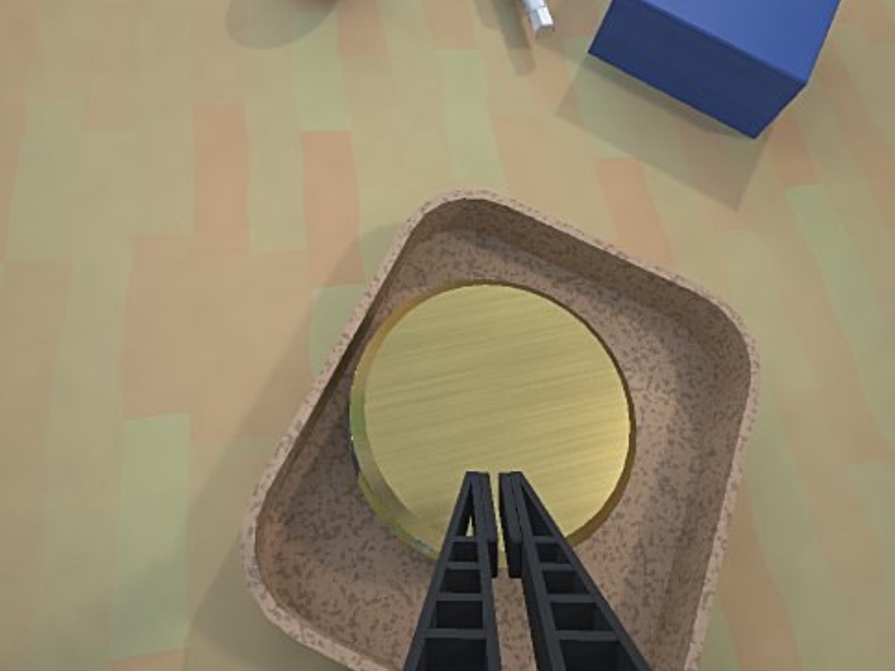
The gripper-frame move from the fingertips to the tray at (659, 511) is 62mm right, 50mm down and 72mm forward.
Centering the tool tip on the box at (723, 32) calls for a sideways translation of 104mm right.
Between the point at (50, 494) and the can, my fingertips are closest to the can.
